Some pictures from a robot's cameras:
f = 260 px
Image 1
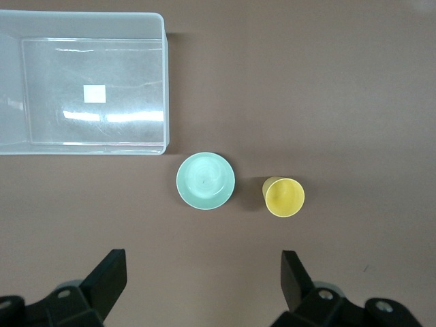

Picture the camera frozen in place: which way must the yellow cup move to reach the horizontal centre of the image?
left
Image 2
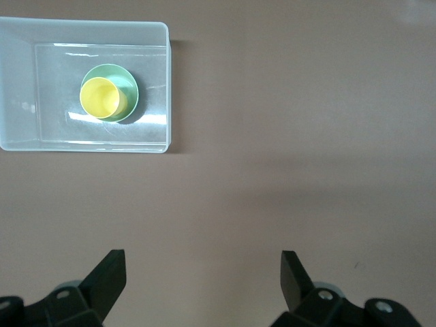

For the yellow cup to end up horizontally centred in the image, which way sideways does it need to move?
right
